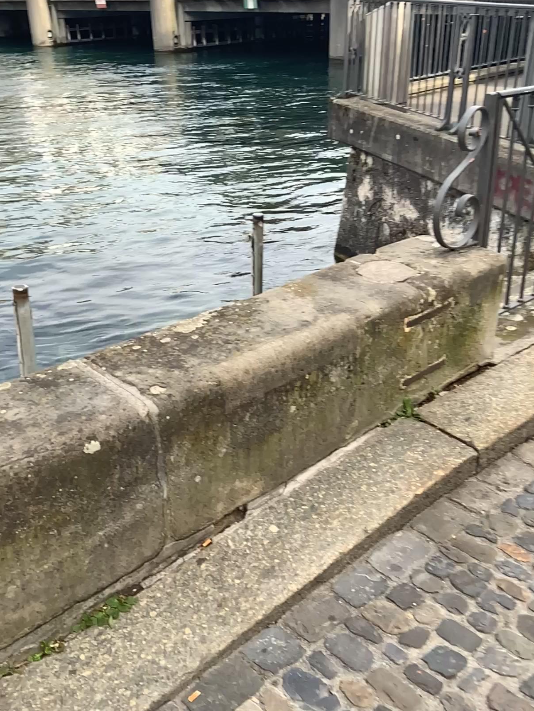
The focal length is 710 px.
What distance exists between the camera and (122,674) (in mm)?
1753

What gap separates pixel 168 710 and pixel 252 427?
0.78m

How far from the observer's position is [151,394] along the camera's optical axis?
1.87 meters

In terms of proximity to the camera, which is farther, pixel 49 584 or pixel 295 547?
pixel 295 547

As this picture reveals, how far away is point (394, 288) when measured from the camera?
2570mm

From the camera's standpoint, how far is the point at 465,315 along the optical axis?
2608 millimetres

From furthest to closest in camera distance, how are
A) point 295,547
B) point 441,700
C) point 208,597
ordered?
1. point 295,547
2. point 208,597
3. point 441,700

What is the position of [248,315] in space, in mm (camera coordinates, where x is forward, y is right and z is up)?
(2326, -60, 133)

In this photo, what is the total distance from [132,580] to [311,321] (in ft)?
3.16

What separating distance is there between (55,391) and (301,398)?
756 millimetres

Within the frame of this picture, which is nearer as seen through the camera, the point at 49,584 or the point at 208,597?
the point at 49,584

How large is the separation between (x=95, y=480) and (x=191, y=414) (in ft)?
1.04

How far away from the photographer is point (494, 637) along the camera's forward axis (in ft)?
5.99

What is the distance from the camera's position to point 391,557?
2.11m

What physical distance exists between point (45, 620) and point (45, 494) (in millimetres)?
375

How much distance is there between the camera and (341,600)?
197 cm

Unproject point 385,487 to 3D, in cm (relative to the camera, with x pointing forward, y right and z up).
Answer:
(231, 39, -43)

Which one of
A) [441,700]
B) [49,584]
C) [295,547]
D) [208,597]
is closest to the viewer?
[441,700]

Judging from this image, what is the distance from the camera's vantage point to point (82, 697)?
1.70 metres

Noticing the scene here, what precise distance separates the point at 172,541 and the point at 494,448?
1149 mm

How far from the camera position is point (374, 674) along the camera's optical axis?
1.75 metres

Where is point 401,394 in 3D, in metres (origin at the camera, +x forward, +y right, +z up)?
(2.59, 0.49, -0.14)
